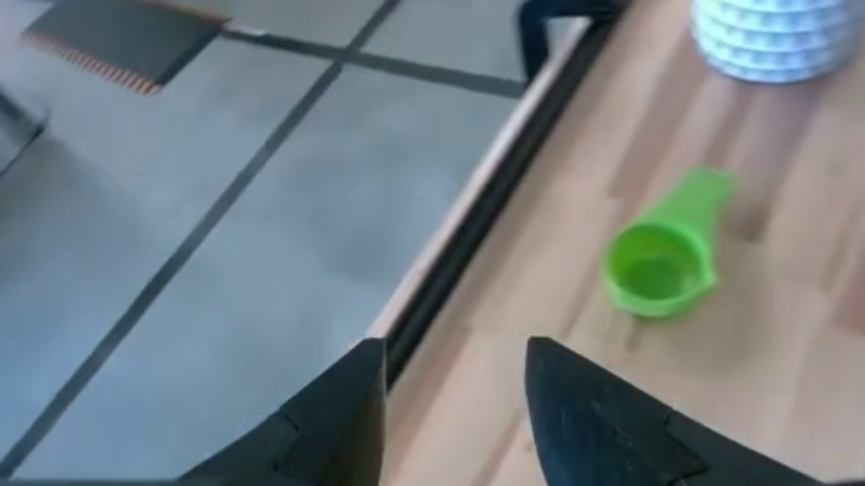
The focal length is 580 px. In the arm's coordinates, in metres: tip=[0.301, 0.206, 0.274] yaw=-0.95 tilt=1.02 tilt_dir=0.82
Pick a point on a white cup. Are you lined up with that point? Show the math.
White cup: at (779, 6)
Going straight down, the gripper lands: below the picture
Offset right in the picture ≈ 0.205 m
Offset up in the picture ≈ 0.343 m
Picture right, in the arm's axes = (cos(yaw), sin(yaw)) = (cos(-0.95), sin(-0.95)) = (0.582, -0.813)
Picture up, in the arm's axes = (-sin(yaw), cos(yaw)) = (0.813, 0.582)
Move = offset right · picture right + offset up · picture up = 0.205 · (0.582, -0.813) + 0.343 · (0.813, 0.582) = (0.398, 0.033) m
Target = tip + move = (0.301, 0.206) + (0.398, 0.033) = (0.699, 0.239) m
Distance to move = √(0.398² + 0.033²) = 0.399 m
Lined up (within 0.02 m)? 0.399 ≥ 0.02, so no
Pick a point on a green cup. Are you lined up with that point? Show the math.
Green cup: at (664, 262)
Going straight down, the gripper lands: below the picture
Offset right in the picture ≈ 0.088 m
Offset up in the picture ≈ 0.194 m
Picture right, in the arm's axes = (cos(yaw), sin(yaw)) = (cos(-0.95), sin(-0.95)) = (0.582, -0.813)
Picture up, in the arm's axes = (-sin(yaw), cos(yaw)) = (0.813, 0.582)
Move = offset right · picture right + offset up · picture up = 0.088 · (0.582, -0.813) + 0.194 · (0.813, 0.582) = (0.209, 0.041) m
Target = tip + move = (0.301, 0.206) + (0.209, 0.041) = (0.510, 0.247) m
Distance to move = √(0.209² + 0.041²) = 0.213 m
Lined up (within 0.02 m)? 0.213 ≥ 0.02, so no
